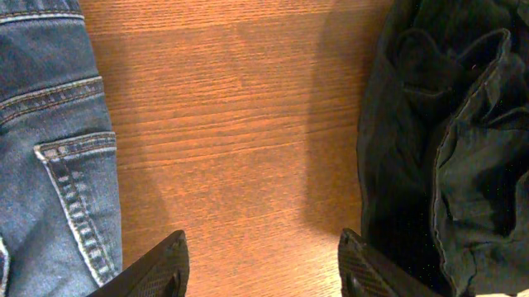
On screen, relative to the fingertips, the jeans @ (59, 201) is higher.
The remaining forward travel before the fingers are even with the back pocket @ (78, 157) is 0.074m.
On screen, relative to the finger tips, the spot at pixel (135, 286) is lower.
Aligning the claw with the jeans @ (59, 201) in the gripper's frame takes 0.121m left and 0.025m down.
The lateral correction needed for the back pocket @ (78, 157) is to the left.
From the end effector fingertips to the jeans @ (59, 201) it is 0.136m.
